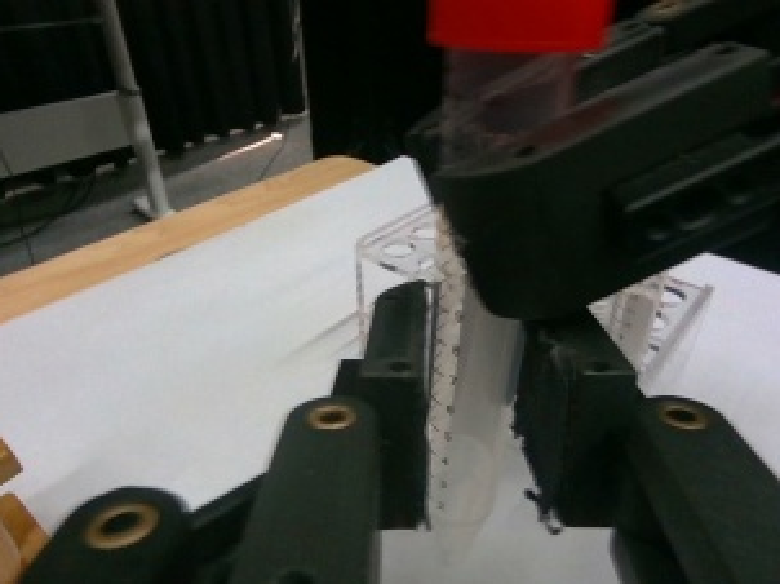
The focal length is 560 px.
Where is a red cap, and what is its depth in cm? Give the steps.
Pixel: (564, 27)
Opposite edges: (430, 25), (605, 25)
Span in the image = 605 - 430 = 175 px
Actual span ≈ 2.0 cm
Distance = focal length * actual span / span in the image = 560 * 2.0 / 175 = 6.4 cm
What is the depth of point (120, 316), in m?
0.350
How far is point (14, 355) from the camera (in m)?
0.317
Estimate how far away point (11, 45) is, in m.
1.612
